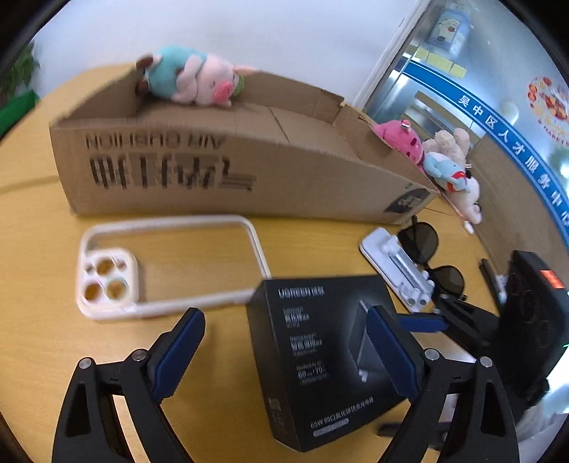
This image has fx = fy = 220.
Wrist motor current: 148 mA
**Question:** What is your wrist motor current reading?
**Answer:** 148 mA

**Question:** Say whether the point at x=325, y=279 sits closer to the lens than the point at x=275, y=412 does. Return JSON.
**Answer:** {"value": false}

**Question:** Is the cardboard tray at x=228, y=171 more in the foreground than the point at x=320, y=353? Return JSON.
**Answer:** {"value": false}

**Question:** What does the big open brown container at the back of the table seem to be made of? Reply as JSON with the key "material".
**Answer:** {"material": "cardboard"}

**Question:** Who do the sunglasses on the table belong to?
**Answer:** Can't tell from the photo.

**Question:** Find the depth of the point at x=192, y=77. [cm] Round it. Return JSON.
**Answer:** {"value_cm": 24}

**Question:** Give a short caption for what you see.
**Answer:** Gripper above a cluttered tabletop

